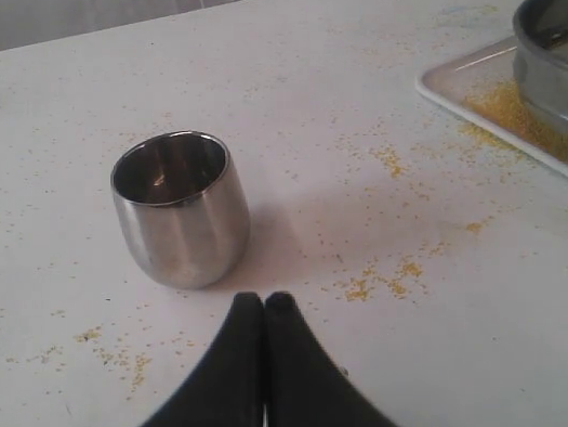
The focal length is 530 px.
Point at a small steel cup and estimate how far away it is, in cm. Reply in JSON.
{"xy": [169, 167], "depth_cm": 32.0}
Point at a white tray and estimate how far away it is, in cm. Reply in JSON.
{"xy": [477, 72], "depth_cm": 47.0}
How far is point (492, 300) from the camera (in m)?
0.286
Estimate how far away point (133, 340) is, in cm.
29.7
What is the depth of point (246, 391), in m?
0.078
